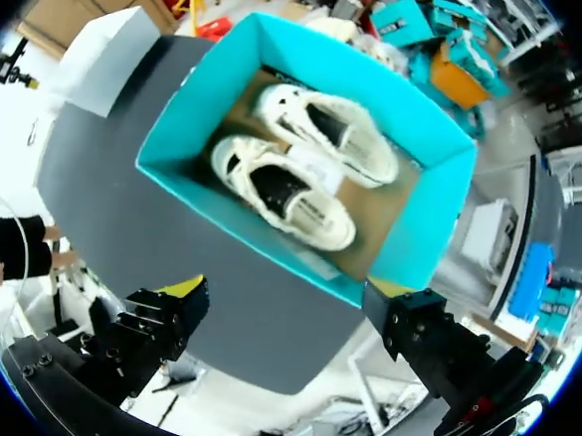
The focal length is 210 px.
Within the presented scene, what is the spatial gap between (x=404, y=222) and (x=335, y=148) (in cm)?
18.5

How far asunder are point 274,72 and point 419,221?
377 mm

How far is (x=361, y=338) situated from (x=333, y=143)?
1242 mm

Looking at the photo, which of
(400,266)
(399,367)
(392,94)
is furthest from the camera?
(399,367)

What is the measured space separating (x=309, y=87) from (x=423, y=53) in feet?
4.268

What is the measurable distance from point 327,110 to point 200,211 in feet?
0.774

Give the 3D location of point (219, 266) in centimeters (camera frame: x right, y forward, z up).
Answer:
(-13.2, 36.8, -9.1)

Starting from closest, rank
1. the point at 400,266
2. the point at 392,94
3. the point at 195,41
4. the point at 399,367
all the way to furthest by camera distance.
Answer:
the point at 392,94
the point at 400,266
the point at 195,41
the point at 399,367

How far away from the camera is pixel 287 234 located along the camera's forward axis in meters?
0.321

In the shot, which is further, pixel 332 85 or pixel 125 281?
pixel 125 281

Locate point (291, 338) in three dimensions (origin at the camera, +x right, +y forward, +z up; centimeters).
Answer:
(0.3, 37.7, -24.3)

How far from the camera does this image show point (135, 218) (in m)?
0.360

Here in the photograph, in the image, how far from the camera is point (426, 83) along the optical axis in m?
0.979

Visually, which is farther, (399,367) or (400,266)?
(399,367)

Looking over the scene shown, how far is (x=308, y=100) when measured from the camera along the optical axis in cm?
27.4

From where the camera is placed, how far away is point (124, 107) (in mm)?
348

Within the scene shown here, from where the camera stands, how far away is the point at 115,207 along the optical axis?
0.357 m

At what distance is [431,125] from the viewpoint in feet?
0.812

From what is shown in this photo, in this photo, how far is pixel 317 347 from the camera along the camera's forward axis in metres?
0.379

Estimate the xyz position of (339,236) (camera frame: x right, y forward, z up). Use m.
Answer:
(0.078, 0.331, -0.031)

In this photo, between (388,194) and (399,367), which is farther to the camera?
(399,367)

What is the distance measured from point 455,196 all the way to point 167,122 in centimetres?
40.7

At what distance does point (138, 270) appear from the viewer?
0.364 m
